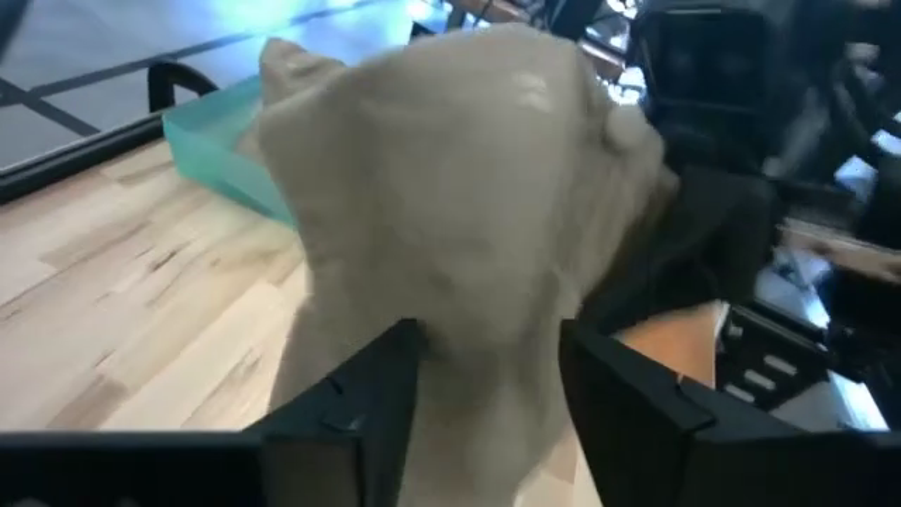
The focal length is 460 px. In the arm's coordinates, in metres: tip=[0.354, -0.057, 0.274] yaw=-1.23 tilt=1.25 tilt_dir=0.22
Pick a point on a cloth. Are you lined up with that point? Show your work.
Cloth: pixel (465, 254)
Where the gripper would land, going straight down: (458, 397)
Gap right in the image ≈ -0.010 m
Gap up in the image ≈ 0.019 m
Image right, in the arm's axes = (cos(yaw), sin(yaw)) = (cos(-1.23), sin(-1.23)) = (0.334, -0.942)
Image up, in the arm's axes = (-sin(yaw), cos(yaw)) = (0.942, 0.334)
Move = gap right × image right + gap up × image up = -0.010 × (0.334, -0.942) + 0.019 × (0.942, 0.334) = (0.015, 0.016) m
New position = tip + move = (0.354, -0.057) + (0.015, 0.016) = (0.369, -0.041) m
Length of the move = √(0.015² + 0.016²) = 0.022 m
Lined up (within 0.02 m)? 0.022 ≥ 0.02, so no
